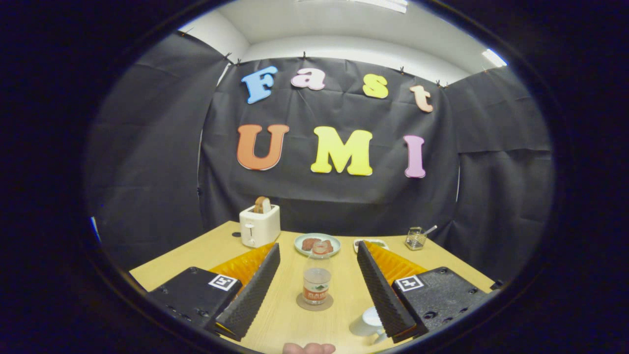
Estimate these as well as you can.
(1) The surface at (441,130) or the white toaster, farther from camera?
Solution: surface at (441,130)
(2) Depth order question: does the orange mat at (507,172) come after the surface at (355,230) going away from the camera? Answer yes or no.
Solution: not in frame
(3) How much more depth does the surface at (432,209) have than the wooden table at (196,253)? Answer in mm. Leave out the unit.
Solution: 470
